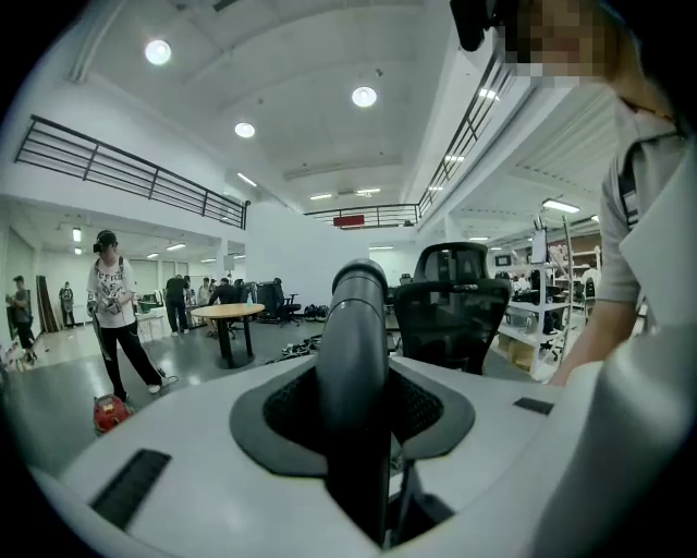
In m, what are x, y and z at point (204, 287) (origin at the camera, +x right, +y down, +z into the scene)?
(-4.191, 0.328, 3.874)

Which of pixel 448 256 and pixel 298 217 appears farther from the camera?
pixel 298 217

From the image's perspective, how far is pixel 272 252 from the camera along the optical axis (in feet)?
14.600

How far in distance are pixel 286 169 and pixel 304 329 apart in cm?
652.0

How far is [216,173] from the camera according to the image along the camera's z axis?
3.691 metres

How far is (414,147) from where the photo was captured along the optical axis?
184.55 inches

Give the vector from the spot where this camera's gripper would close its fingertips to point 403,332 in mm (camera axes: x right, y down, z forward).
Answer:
(226, 192, 558)

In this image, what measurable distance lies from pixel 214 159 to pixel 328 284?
17.019 ft

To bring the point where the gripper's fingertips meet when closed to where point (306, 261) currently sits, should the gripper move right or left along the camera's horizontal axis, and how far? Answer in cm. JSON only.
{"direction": "left", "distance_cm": 116.0}

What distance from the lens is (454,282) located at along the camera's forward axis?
0.539 m

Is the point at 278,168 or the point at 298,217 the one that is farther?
the point at 278,168

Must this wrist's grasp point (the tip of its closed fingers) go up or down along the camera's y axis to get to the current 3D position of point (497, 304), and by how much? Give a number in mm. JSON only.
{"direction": "down", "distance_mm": 63}

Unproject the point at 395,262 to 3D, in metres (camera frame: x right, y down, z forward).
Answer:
(1.918, -0.565, 6.589)

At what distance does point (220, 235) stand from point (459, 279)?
17.475ft

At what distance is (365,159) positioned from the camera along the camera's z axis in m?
5.777

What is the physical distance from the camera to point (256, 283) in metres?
4.042

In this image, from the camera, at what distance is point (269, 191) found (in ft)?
20.220

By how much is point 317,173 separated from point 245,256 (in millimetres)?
4834

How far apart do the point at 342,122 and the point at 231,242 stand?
511.9cm

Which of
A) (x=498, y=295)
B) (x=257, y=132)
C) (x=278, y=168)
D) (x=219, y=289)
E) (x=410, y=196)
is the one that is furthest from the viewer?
(x=410, y=196)

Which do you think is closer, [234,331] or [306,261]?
[234,331]

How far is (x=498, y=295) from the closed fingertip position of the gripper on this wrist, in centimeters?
71.8

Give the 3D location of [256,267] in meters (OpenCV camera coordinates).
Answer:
(-2.725, -0.246, 4.491)

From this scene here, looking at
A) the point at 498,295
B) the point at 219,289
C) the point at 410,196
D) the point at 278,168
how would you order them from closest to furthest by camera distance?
the point at 498,295 < the point at 219,289 < the point at 278,168 < the point at 410,196

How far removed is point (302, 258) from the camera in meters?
4.396

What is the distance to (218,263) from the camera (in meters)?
3.984

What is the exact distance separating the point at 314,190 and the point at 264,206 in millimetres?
4182
